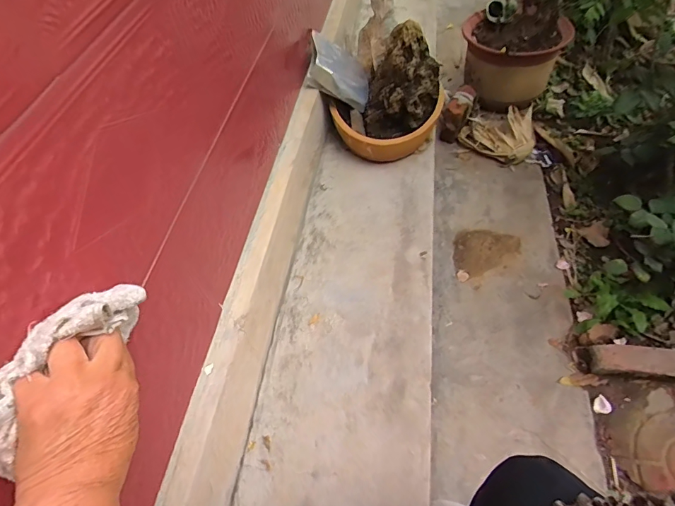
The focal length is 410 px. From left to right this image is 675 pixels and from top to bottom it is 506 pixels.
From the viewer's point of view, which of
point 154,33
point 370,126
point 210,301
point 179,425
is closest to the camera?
point 154,33

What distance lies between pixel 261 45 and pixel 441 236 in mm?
602

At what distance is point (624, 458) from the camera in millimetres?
710

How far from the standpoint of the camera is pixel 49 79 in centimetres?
31.5

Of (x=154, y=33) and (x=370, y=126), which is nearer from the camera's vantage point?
(x=154, y=33)

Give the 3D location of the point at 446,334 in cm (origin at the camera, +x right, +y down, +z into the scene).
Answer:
(23.8, 17.8, 88.5)

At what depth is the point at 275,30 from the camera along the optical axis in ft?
2.609

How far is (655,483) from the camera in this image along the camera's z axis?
68.4 cm

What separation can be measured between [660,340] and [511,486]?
659mm

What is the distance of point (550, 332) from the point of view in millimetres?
859

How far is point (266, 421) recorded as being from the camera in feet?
2.229

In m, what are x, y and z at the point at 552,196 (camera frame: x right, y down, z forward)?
(0.581, -0.154, 1.094)

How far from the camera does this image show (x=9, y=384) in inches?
11.31

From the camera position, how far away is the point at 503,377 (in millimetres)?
820

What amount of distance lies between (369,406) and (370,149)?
0.591 meters

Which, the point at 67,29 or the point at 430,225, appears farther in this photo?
the point at 430,225

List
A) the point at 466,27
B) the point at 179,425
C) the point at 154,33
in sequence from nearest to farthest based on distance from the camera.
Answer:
the point at 154,33, the point at 179,425, the point at 466,27

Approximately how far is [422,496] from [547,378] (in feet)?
1.246

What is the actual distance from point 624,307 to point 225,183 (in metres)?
0.838

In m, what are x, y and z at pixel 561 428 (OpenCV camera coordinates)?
(0.420, 0.329, 0.758)

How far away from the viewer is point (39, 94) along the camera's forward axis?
0.306 meters

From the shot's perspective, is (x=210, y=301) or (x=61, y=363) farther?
(x=210, y=301)

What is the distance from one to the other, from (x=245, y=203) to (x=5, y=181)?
16.42 inches
